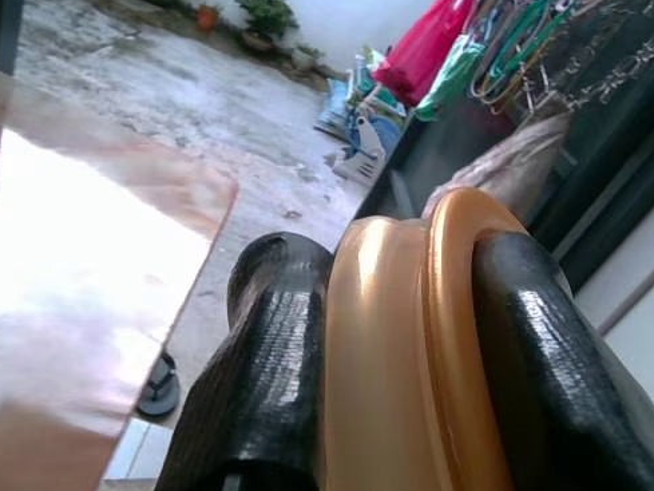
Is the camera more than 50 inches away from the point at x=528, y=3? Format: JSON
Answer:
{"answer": false}
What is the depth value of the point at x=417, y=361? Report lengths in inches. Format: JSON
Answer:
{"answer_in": 2.7}
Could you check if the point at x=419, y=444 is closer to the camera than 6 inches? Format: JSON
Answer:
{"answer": true}
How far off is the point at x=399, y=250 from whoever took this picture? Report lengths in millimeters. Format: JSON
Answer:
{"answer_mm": 84}
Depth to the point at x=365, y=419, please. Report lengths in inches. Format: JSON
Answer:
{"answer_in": 2.5}
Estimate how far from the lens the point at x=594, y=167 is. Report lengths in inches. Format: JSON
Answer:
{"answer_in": 29.4}
